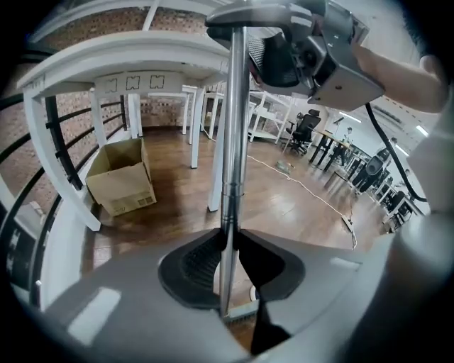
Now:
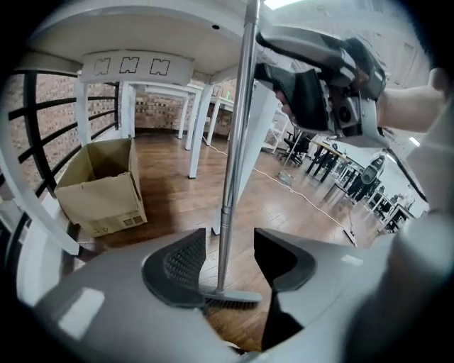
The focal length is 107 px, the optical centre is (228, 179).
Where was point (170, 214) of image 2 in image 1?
[175, 196]
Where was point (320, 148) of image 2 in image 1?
[323, 137]
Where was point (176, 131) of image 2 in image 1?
[180, 127]
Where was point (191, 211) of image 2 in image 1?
[193, 194]
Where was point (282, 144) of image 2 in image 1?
[286, 134]
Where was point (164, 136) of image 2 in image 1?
[169, 133]
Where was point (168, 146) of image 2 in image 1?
[173, 142]
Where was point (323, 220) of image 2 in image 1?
[319, 206]
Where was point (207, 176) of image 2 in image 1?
[208, 166]
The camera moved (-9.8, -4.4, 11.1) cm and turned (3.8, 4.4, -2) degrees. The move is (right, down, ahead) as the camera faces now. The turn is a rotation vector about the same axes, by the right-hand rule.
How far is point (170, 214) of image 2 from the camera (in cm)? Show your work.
In image 1: (175, 196)
Lens distortion: too large to triangulate
Estimated depth ≈ 52.3 cm
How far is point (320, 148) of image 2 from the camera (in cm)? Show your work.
In image 1: (323, 137)
Lens distortion: too large to triangulate
Estimated depth ≈ 192.0 cm
